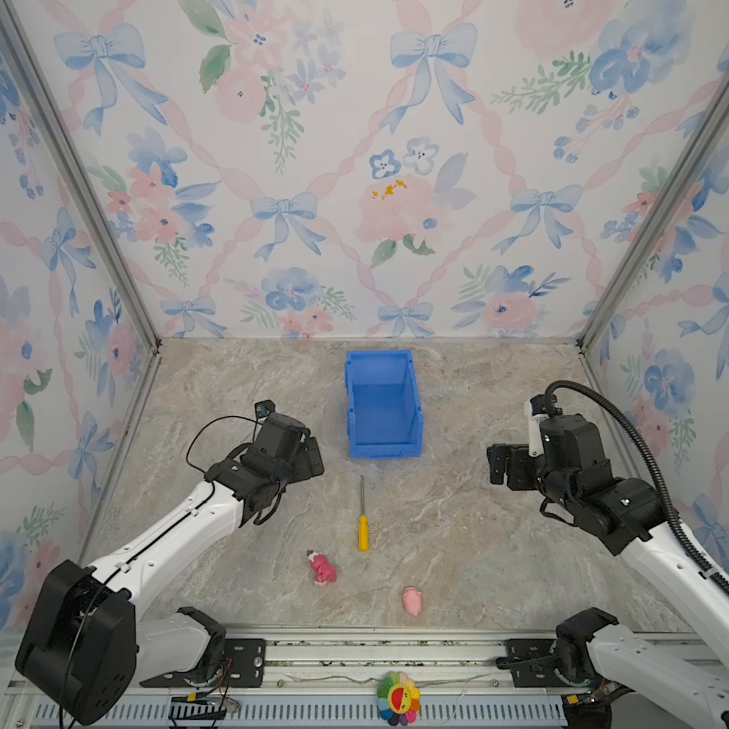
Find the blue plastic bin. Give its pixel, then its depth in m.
(372, 385), 1.127 m
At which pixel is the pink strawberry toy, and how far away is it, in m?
(323, 572), 0.818 m
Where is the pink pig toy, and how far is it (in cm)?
(412, 598), 80.8 cm
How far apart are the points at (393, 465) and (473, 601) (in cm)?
30.5
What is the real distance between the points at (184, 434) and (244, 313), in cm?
35.3
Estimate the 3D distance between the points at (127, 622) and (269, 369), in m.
0.80
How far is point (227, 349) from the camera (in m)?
1.21
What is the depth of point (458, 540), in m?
0.89
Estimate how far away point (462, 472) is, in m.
0.98
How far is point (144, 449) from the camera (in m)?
1.02
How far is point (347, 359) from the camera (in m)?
1.04
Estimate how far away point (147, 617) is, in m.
0.80
